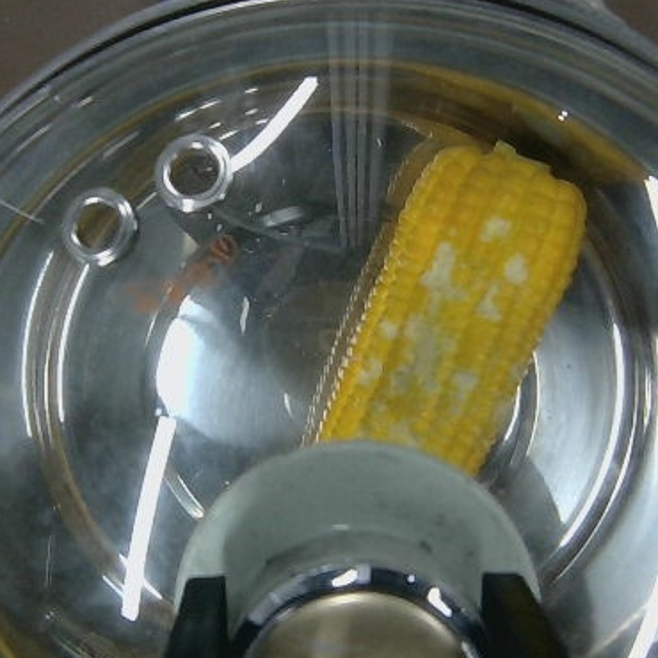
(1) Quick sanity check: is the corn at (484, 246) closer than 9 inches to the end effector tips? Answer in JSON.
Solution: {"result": true}
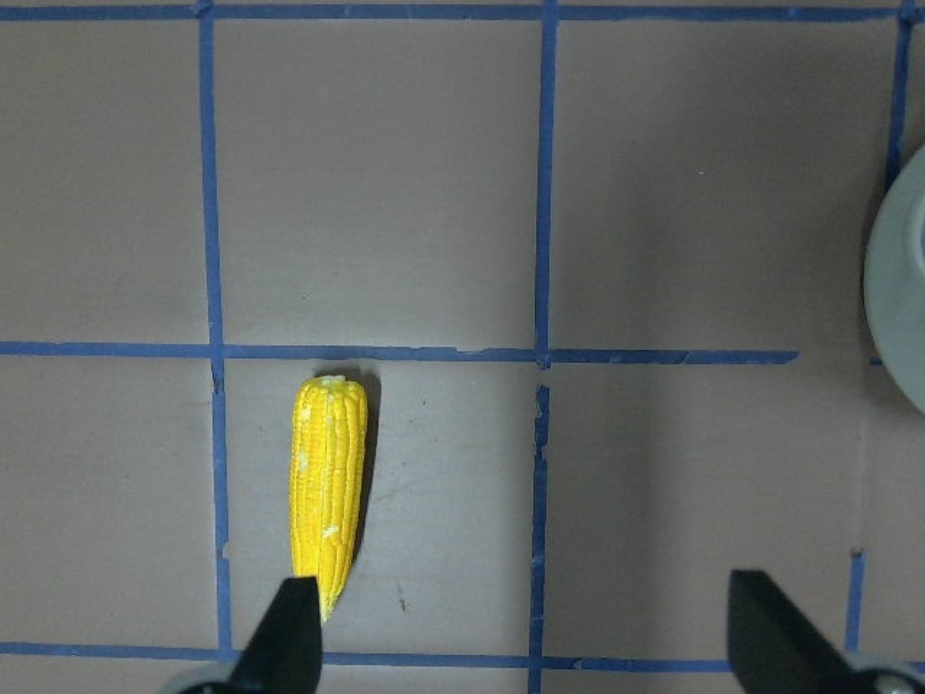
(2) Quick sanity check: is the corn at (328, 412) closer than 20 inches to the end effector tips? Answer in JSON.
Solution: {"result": true}
